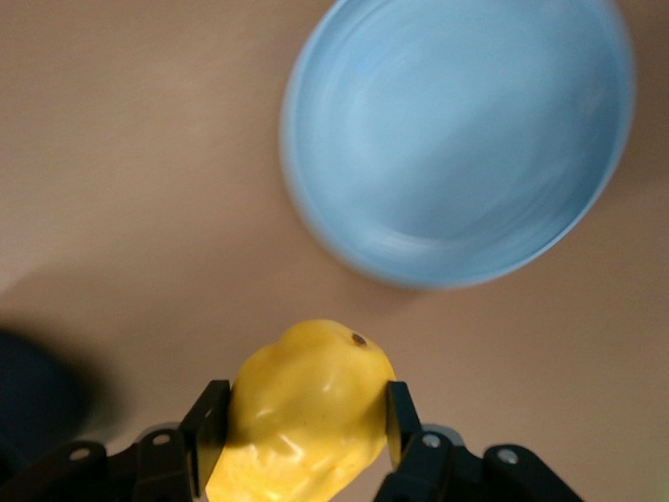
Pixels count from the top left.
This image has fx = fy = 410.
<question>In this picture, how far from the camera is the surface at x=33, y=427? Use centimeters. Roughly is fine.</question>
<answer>32 centimeters.</answer>
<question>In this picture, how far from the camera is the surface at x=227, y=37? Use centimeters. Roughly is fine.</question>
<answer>25 centimeters.</answer>
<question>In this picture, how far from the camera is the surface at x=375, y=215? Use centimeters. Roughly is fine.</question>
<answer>28 centimeters.</answer>
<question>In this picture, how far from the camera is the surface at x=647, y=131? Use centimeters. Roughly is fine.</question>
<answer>26 centimeters.</answer>
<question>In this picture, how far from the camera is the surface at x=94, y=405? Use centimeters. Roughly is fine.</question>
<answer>39 centimeters.</answer>
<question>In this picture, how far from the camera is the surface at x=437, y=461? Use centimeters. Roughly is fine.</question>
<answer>10 centimeters.</answer>
